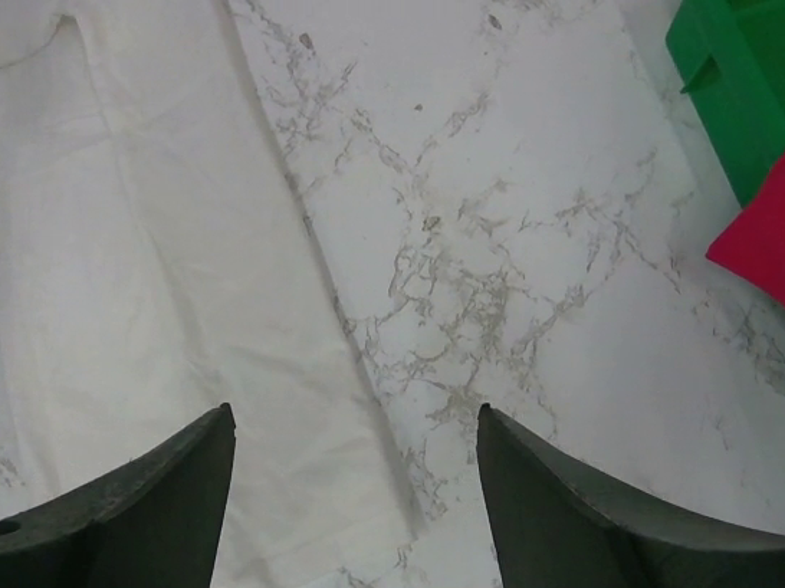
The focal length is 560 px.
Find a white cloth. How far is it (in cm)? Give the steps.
Pixel: (160, 291)
Edge pixels: (0, 340), (302, 224)
Span in pixels = √((302 - 0)² + (340 - 224)²) = 324 px
Real span ≈ 21.3 cm
Distance from the camera = focal length · real span / span in pixels = 560 · 21.3 / 324 = 36.8 cm
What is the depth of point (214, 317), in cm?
34.8
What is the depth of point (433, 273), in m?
0.343
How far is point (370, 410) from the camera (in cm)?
32.9
